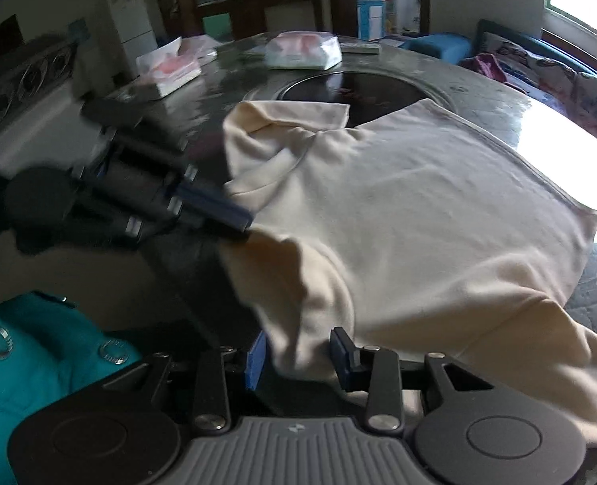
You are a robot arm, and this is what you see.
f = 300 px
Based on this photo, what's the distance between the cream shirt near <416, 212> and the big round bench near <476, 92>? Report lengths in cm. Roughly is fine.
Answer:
38
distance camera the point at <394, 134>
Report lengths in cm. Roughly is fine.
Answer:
32
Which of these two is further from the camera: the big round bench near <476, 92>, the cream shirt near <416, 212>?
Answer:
big round bench
